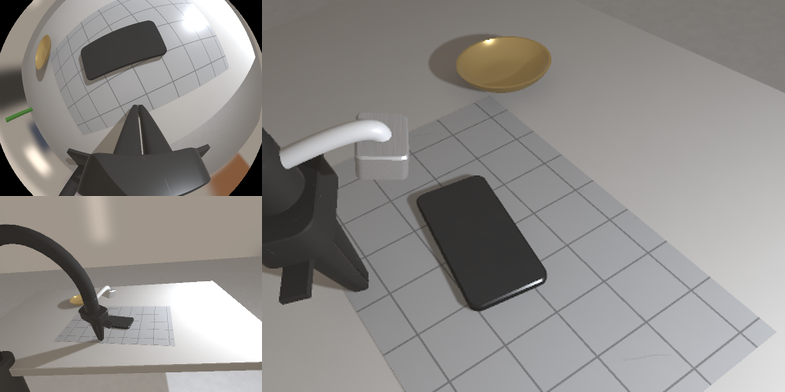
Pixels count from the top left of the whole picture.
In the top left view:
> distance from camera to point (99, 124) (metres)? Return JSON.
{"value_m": 0.171}
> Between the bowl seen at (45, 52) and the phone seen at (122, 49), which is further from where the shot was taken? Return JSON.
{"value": "bowl"}
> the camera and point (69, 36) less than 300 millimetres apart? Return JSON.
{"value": true}
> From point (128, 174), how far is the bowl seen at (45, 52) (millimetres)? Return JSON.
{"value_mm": 358}
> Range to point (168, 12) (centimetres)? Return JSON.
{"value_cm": 9.8}
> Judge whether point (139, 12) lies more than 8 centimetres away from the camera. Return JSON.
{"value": true}
